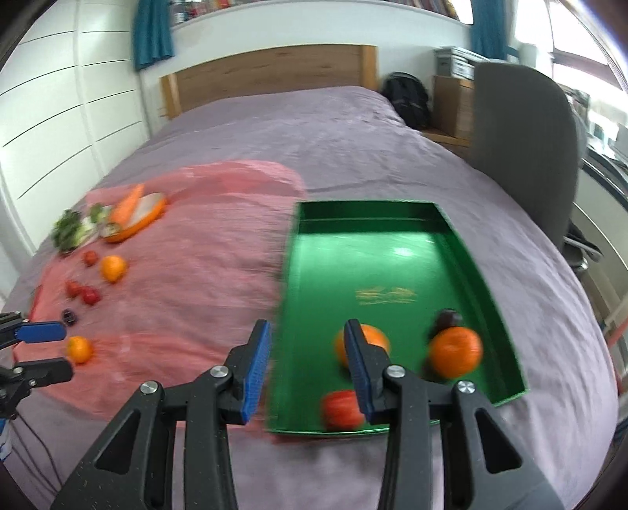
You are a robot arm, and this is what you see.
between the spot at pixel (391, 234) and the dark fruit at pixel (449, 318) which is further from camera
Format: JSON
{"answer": "spot at pixel (391, 234)"}

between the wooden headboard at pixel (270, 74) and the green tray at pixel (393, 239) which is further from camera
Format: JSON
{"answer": "wooden headboard"}

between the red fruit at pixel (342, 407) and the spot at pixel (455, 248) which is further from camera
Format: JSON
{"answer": "spot at pixel (455, 248)"}

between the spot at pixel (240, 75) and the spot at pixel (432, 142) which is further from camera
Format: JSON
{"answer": "spot at pixel (240, 75)"}

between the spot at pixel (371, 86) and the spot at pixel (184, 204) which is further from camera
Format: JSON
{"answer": "spot at pixel (371, 86)"}

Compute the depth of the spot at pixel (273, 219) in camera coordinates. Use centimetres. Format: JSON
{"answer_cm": 36.0}

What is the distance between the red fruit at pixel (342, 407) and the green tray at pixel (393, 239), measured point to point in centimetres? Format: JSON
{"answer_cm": 23.6}

